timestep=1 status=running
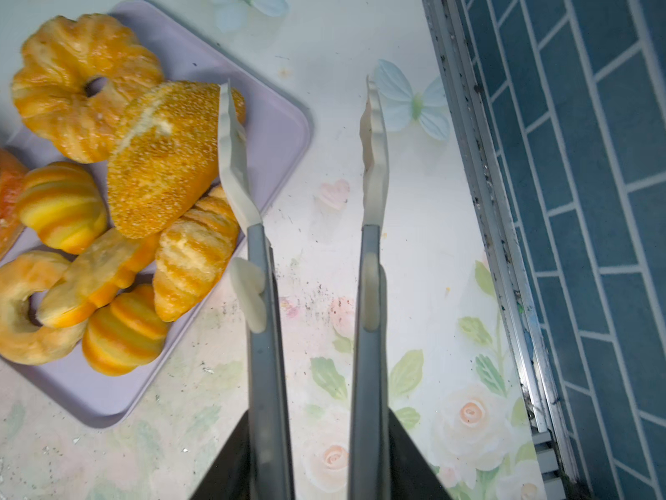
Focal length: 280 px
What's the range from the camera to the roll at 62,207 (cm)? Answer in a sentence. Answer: The camera is 25.5 centimetres from the roll at 62,207.
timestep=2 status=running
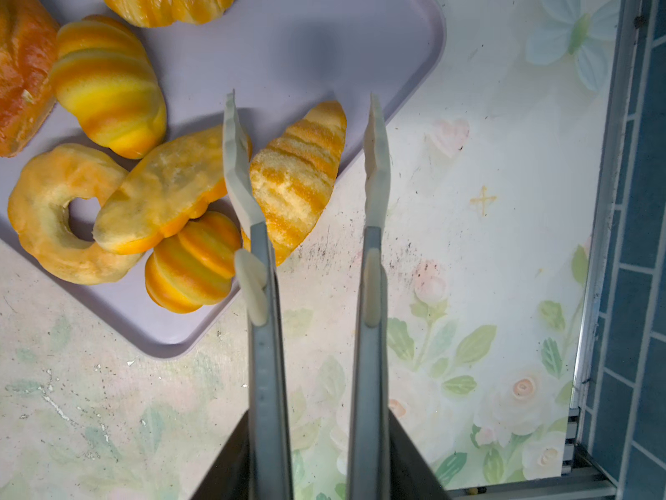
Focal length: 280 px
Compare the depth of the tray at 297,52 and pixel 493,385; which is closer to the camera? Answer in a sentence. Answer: That's the tray at 297,52.
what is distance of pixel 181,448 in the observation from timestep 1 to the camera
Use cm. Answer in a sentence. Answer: That's 27.6 centimetres.
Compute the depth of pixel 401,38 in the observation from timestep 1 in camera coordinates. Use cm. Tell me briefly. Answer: Roughly 35.8 centimetres from the viewpoint.
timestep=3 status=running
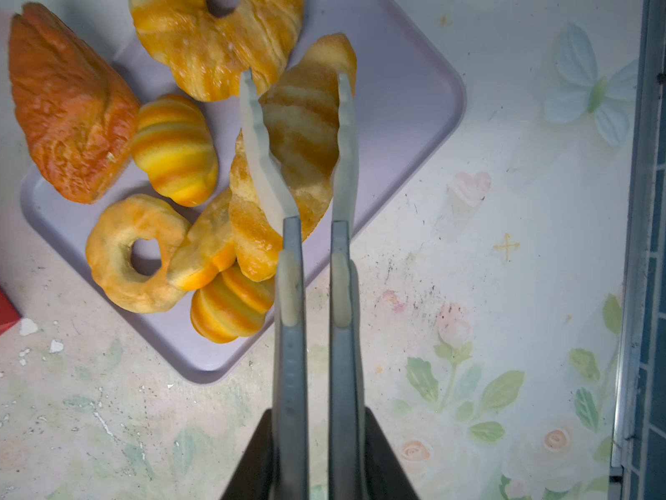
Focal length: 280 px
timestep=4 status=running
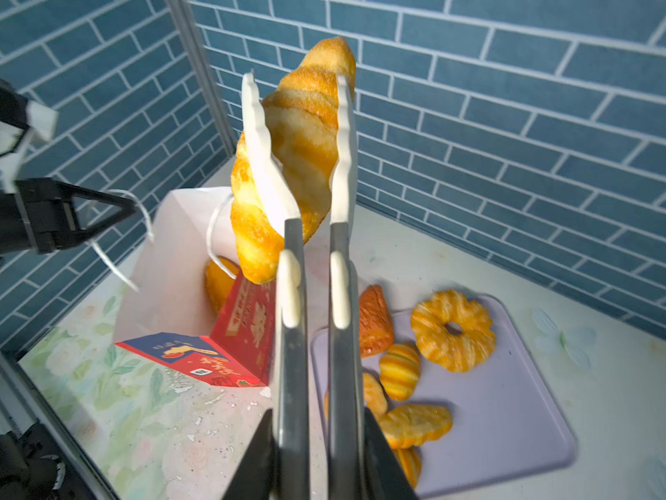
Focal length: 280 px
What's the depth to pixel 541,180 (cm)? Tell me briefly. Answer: Around 48.5 centimetres.
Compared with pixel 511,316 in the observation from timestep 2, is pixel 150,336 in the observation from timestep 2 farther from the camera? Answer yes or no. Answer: No.
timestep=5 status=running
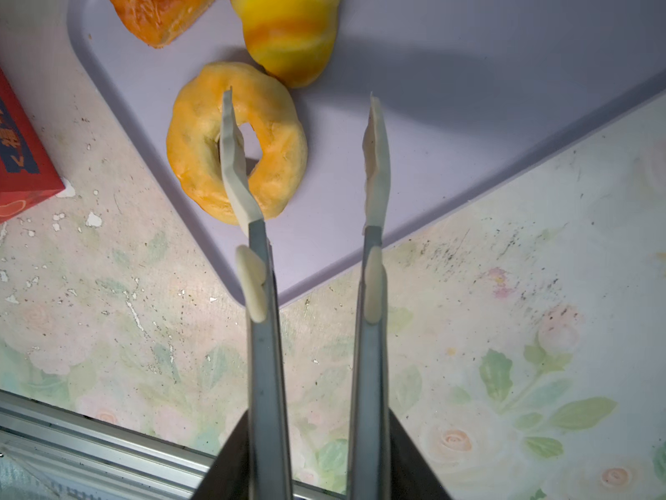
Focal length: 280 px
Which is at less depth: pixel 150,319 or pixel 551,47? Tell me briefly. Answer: Looks like pixel 551,47.
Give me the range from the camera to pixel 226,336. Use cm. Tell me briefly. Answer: Somewhere near 26.9 centimetres.
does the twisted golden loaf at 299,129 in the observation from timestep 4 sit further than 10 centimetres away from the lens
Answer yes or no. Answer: Yes.
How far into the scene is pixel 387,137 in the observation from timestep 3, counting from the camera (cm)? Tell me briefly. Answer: Depth: 28.2 centimetres.
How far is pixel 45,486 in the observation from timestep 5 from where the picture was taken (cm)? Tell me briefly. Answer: Maybe 33.3 centimetres.
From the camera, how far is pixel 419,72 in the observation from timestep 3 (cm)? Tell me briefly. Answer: 28.0 centimetres.
